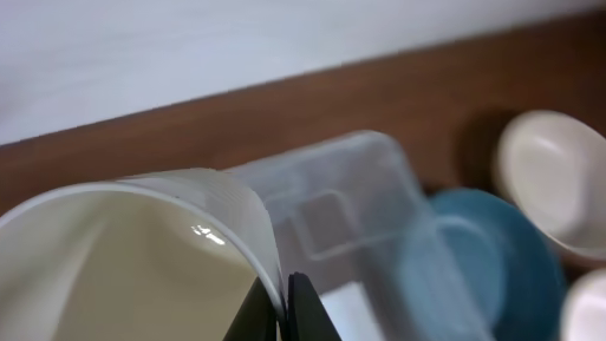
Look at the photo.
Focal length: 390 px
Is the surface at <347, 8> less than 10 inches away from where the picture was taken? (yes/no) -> no
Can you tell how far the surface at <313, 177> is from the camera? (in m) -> 0.424 metres
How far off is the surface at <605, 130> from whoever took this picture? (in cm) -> 65.3 centimetres
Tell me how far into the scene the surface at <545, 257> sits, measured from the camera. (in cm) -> 48.5 centimetres
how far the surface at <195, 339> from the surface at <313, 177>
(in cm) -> 29.4 centimetres
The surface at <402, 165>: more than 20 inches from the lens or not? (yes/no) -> no
